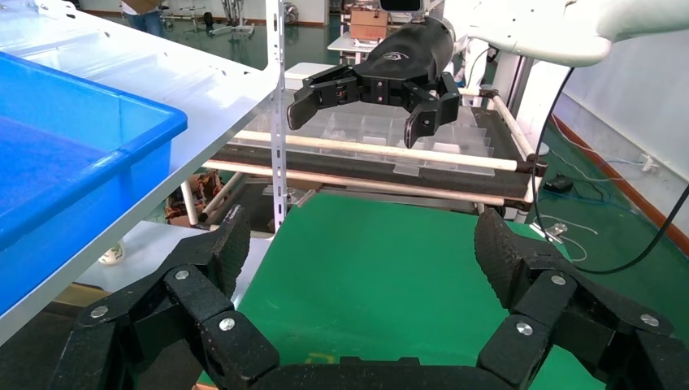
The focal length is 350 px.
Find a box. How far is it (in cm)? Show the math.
Pixel: (369, 20)
Opposite edges: (351, 24), (387, 25)
Apparent size = √((387 − 351)² + (25 − 24)²) = 36 px
Actual size ≈ 32.3 cm
Depth = focal length × actual size ÷ apparent size = 350 × 32.3 ÷ 36 = 314.0 cm
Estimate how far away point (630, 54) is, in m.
2.483
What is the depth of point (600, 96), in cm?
271.7
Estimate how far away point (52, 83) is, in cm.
34.2
